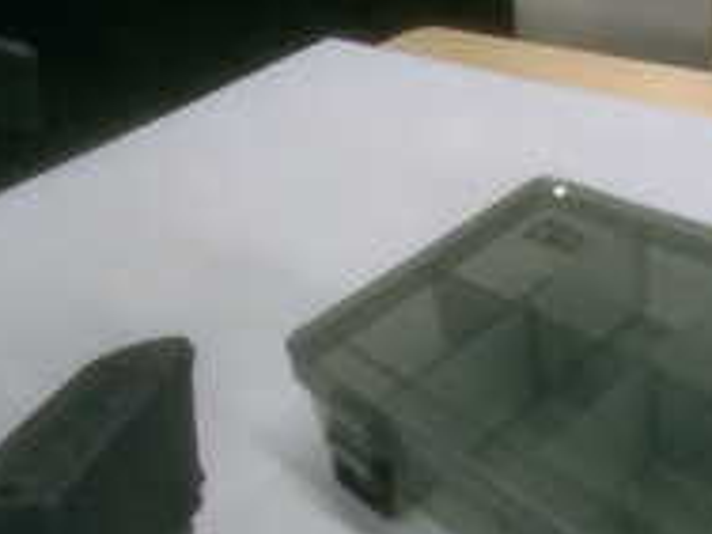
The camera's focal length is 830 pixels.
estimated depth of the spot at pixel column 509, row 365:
271 mm
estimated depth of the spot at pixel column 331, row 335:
282 mm
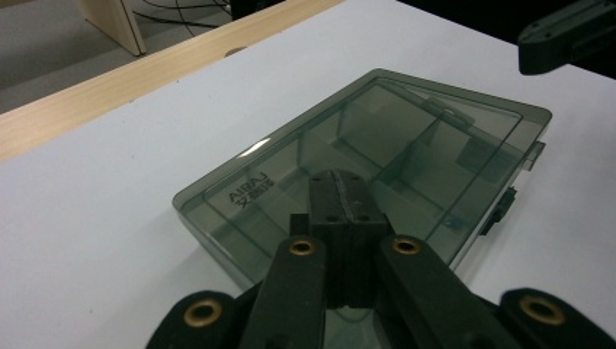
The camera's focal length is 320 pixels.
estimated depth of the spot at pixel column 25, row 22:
1682 mm
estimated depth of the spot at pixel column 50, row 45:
1560 mm
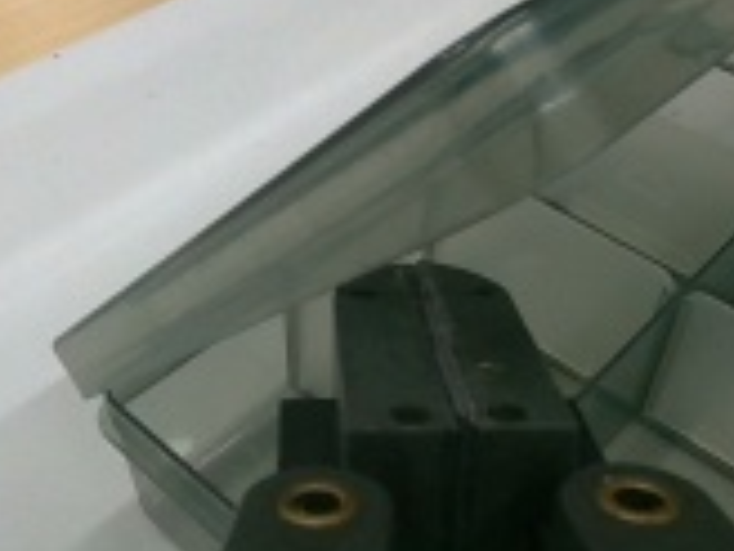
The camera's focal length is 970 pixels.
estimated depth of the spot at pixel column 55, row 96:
317 mm
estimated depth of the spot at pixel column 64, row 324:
244 mm
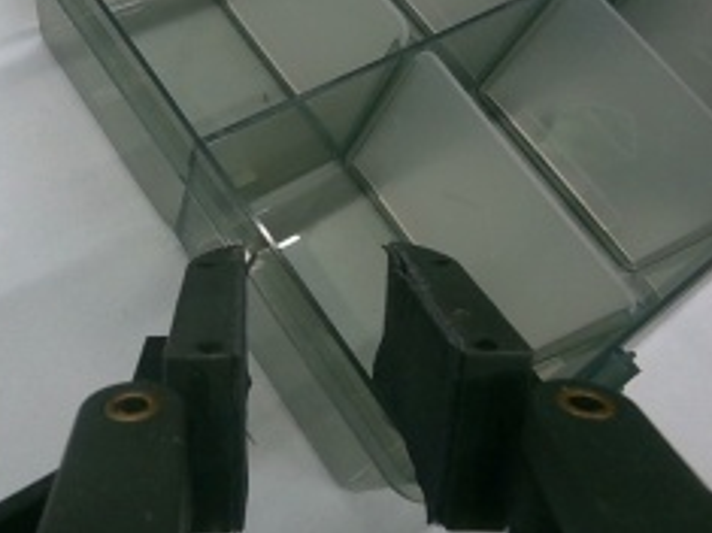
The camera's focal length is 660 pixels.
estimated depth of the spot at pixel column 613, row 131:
161 mm
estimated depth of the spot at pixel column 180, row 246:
139 mm
